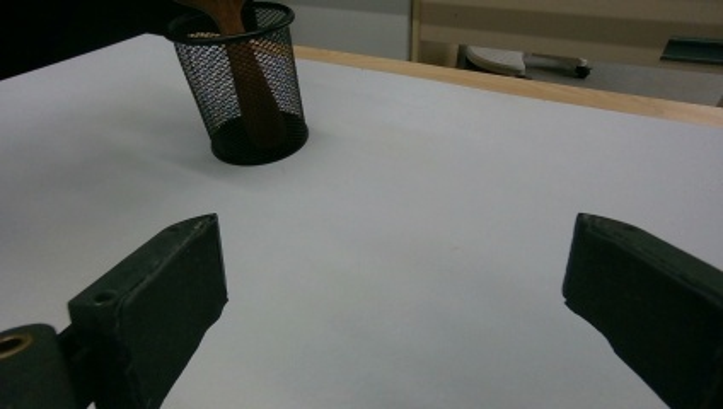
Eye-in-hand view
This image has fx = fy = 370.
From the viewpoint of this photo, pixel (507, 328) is 7 in away.
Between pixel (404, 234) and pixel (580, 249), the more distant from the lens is pixel (404, 234).
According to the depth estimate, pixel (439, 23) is 55 in from the camera.
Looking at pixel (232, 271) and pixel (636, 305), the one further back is pixel (232, 271).
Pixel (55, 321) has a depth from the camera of 7 in.
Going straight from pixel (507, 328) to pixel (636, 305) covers 4 in.
